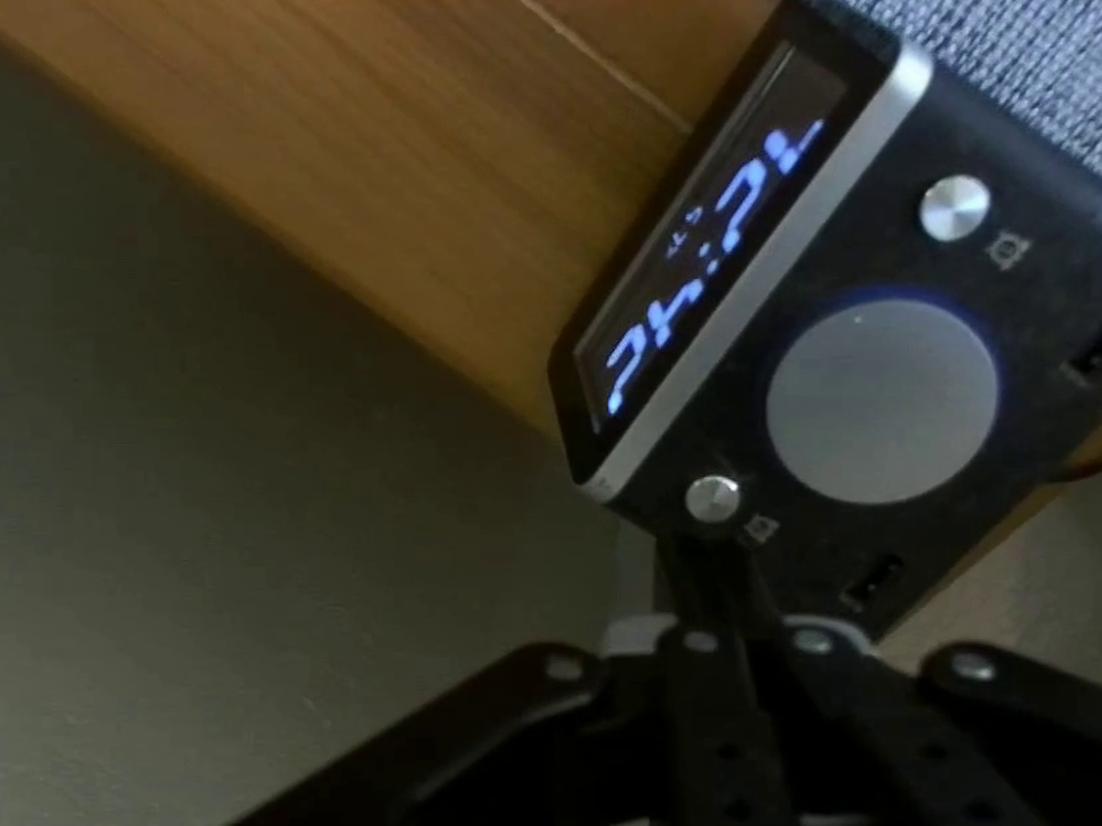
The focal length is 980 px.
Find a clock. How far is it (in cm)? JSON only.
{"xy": [855, 326], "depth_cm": 16.8}
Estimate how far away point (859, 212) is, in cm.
16.2
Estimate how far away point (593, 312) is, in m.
0.230
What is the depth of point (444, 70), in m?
0.221
